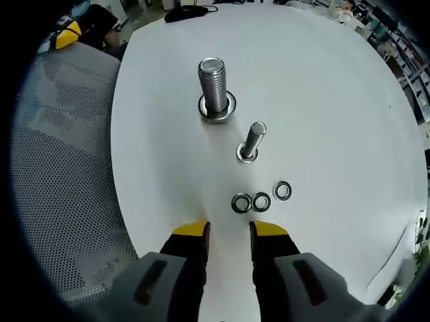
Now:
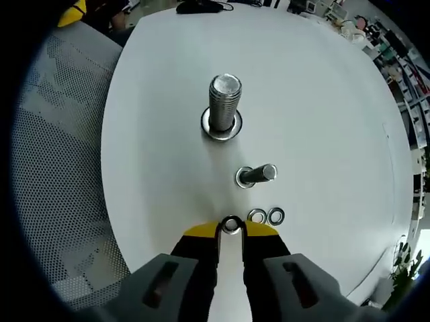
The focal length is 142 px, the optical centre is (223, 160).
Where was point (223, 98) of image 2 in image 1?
[210, 76]
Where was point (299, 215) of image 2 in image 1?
[309, 188]
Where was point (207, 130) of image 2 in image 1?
[205, 114]
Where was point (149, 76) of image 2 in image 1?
[148, 79]
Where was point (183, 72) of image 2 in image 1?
[179, 70]
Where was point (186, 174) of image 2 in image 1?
[189, 157]
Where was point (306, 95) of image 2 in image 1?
[297, 74]
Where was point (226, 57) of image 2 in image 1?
[216, 52]
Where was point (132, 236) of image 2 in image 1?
[142, 226]
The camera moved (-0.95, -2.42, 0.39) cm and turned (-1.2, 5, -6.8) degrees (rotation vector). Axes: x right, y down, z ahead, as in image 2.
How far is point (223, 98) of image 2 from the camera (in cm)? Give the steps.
Same point in image 1: (210, 76)
Lens distortion: too large to triangulate
Depth by eye ≈ 8.1 cm
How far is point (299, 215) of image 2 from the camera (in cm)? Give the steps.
Same point in image 1: (309, 188)
Lens distortion: too large to triangulate
Depth by eye ≈ 13.5 cm
